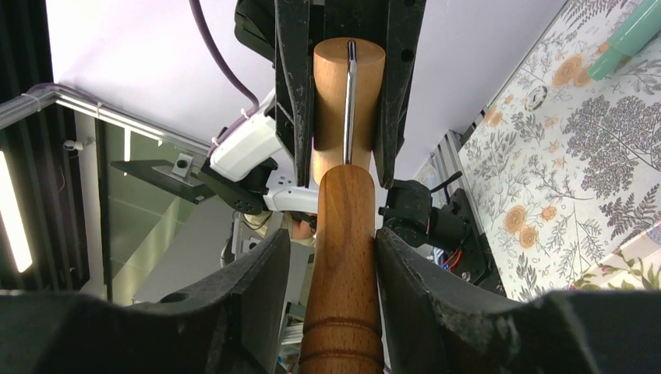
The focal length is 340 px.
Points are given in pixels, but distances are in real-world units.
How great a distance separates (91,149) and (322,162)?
3.378m

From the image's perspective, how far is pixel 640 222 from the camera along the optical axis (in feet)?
0.988

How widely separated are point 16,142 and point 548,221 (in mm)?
3097

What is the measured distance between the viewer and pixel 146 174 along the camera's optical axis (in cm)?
79.8

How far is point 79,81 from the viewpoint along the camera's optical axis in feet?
2.670

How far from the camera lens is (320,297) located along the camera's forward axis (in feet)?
0.370

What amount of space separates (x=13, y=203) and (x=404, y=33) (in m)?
3.202

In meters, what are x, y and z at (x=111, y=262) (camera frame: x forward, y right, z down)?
(4.118, -2.737, 0.890)

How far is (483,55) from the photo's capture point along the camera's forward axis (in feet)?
2.198

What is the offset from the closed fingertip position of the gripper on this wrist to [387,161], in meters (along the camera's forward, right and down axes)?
(0.033, 0.030, -0.034)

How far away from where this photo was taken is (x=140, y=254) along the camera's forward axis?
13.174ft

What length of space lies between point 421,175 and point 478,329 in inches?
32.32

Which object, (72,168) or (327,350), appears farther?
(72,168)

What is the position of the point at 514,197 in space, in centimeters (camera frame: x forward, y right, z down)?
(47.6, 25.7, 1.0)

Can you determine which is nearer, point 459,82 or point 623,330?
point 623,330

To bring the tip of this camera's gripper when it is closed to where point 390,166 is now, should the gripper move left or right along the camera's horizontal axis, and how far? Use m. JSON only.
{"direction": "right", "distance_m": 0.032}

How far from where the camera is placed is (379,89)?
19.4cm

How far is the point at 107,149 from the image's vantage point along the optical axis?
2935 mm

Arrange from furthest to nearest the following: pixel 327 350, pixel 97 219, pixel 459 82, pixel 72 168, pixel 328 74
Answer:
pixel 97 219 > pixel 72 168 > pixel 459 82 > pixel 328 74 > pixel 327 350

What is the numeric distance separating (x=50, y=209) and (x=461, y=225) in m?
3.491

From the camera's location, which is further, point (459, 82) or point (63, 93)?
point (63, 93)

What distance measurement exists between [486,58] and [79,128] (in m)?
2.998

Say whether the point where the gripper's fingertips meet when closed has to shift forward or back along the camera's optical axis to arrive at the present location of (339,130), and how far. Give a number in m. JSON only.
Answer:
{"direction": "forward", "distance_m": 0.043}

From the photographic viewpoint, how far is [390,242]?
117 millimetres

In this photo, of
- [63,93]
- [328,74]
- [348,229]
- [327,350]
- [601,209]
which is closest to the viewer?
[327,350]

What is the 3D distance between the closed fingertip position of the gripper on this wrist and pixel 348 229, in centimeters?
1.9

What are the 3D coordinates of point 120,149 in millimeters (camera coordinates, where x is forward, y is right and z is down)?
(3111, -1985, -380)
